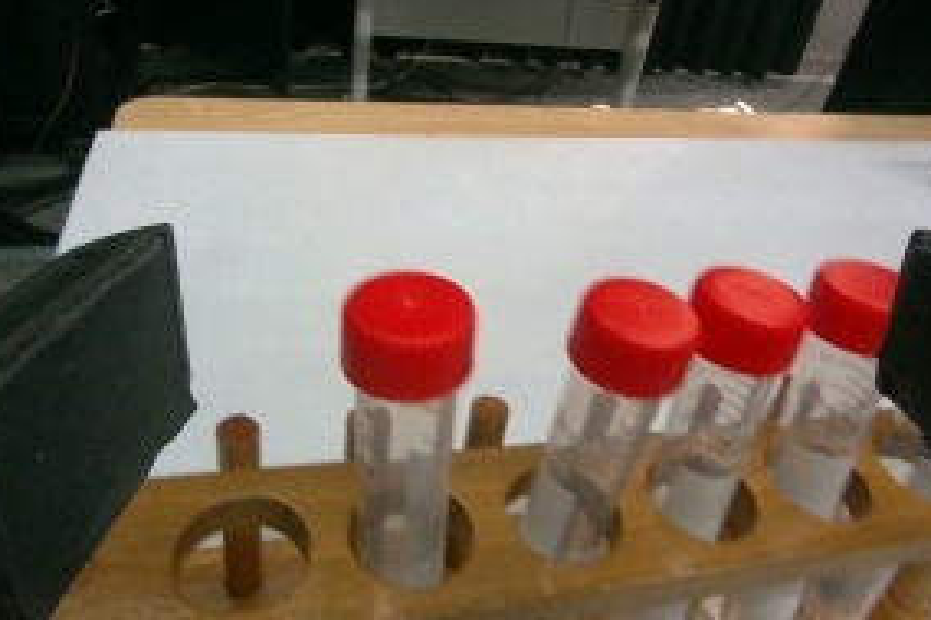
The distance between the lens and the red cap at (637, 329) is 10.9 centimetres.
For the red cap at (637, 329), the width is 1.7 centimetres.
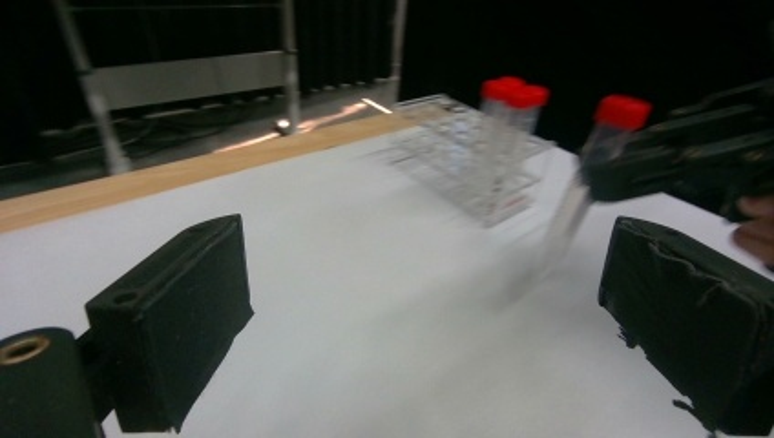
The distance between the lens and the red cap at (621, 110) is 19.3 centimetres.
